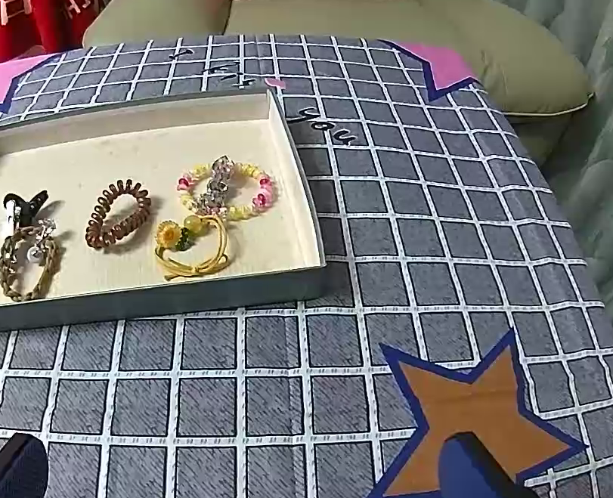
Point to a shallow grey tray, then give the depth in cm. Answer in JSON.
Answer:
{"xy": [119, 312], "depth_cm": 27.6}

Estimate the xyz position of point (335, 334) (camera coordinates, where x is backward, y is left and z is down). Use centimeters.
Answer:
(-29.6, -1.9, 5.4)

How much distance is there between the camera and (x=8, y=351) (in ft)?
0.852

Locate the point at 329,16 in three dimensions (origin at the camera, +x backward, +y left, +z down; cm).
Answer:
(-87.9, -6.0, -48.1)

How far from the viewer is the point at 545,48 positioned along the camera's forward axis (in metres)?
0.813

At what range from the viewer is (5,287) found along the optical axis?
0.906ft

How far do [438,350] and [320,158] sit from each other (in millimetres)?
196

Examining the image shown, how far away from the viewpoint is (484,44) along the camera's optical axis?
2.679 ft

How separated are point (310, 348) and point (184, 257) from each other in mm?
109

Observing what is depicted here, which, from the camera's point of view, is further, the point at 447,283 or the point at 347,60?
the point at 347,60

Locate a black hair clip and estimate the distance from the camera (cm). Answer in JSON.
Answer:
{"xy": [26, 204], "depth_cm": 31.6}

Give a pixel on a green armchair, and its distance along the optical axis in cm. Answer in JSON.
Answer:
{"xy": [329, 17], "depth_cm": 87.4}

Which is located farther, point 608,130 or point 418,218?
point 608,130

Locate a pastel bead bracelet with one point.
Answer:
[228,187]

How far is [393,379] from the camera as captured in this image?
280 mm

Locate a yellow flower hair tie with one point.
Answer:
(190, 248)

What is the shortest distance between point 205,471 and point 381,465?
10.1cm

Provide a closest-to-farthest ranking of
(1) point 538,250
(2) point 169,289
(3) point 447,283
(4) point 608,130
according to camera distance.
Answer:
1. (2) point 169,289
2. (3) point 447,283
3. (1) point 538,250
4. (4) point 608,130

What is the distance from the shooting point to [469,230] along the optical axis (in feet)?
1.224

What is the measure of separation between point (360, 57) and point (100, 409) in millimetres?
488

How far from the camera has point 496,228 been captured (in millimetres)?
380

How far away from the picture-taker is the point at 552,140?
878mm

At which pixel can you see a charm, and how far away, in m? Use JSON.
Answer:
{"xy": [29, 263], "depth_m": 0.302}
